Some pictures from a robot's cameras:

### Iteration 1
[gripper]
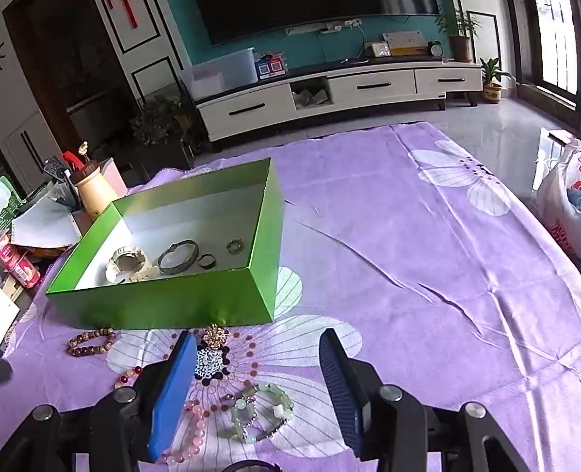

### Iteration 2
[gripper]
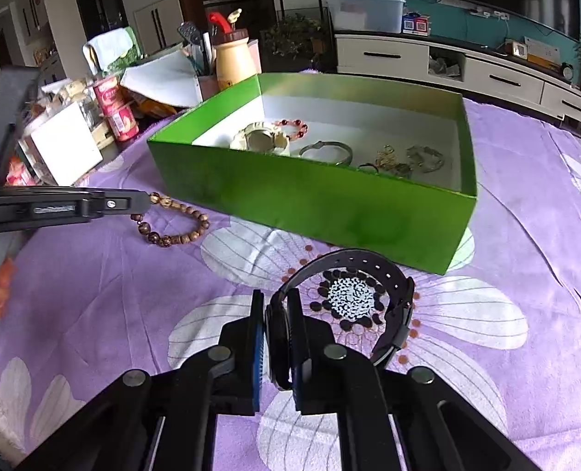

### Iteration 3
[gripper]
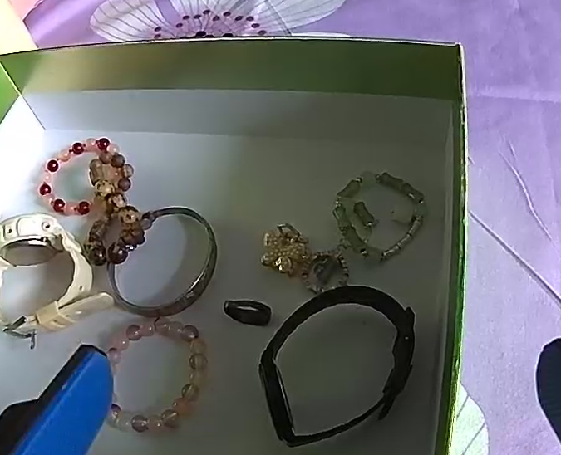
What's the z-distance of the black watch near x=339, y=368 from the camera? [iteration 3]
It's 214mm away.
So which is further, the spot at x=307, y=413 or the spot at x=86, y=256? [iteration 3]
The spot at x=86, y=256 is further away.
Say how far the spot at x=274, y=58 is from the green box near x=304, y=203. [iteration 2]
It comes to 1885mm.
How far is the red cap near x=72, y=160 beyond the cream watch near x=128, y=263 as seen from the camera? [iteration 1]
The gap is 63mm.
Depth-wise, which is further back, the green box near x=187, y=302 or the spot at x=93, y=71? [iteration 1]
The spot at x=93, y=71 is more distant.
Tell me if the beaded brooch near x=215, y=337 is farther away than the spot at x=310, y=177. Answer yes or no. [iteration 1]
No
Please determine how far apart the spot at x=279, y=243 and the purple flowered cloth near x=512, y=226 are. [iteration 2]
It comes to 219mm.
